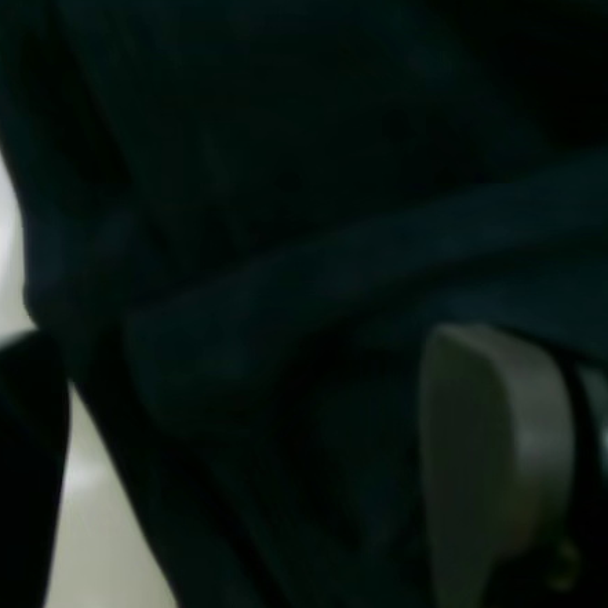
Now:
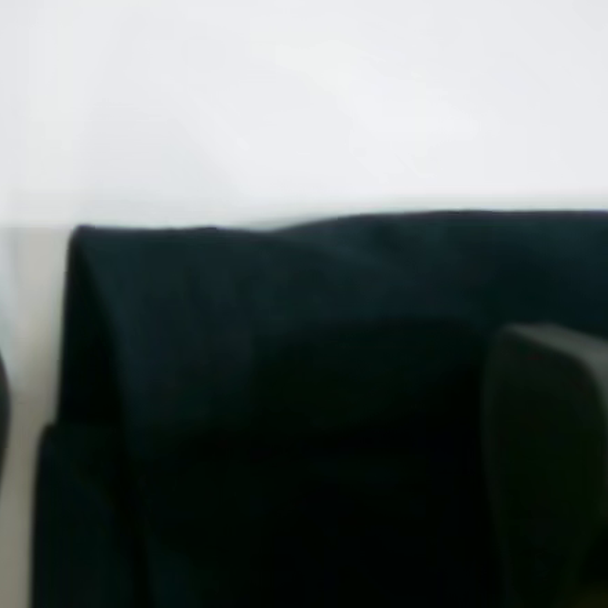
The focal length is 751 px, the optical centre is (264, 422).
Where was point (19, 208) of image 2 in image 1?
out of view
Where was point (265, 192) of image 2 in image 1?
out of view
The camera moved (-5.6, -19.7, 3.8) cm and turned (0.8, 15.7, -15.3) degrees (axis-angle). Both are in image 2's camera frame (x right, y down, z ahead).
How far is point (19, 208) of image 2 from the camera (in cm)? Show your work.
Same point in image 1: out of view, so can't triangulate
Estimated depth ≈ 13.1 cm
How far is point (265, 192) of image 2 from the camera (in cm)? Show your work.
Same point in image 1: out of view, so can't triangulate
Estimated depth ≈ 13.0 cm
